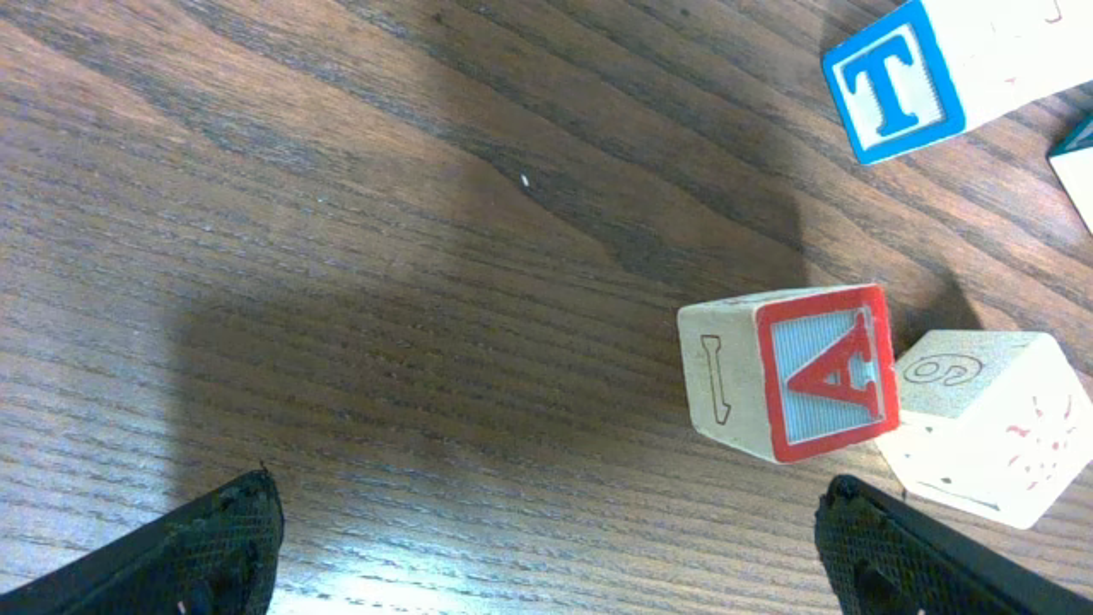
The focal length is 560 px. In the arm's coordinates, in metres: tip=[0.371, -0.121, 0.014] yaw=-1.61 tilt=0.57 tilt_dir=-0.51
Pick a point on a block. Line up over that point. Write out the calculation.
Block: pixel (788, 349)
Spot straight below the gripper: (515, 472)
Error right in the picture ≈ 0.043 m
Error up in the picture ≈ 0.027 m
Picture right, in the arm's axes = (cos(yaw), sin(yaw)) = (cos(-1.61), sin(-1.61)) = (-0.039, -0.999)
Picture up, in the arm's axes = (-sin(yaw), cos(yaw)) = (0.999, -0.039)
Move = error right * picture right + error up * picture up = 0.043 * (-0.039, -0.999) + 0.027 * (0.999, -0.039) = (0.025, -0.044) m
Target = tip + move = (0.371, -0.121) + (0.025, -0.044) = (0.396, -0.165) m
Distance to move = sqrt(0.025^2 + (-0.044)^2) = 0.051 m
Lined up before the move (within 0.02 m)? 0.051 >= 0.02, so no
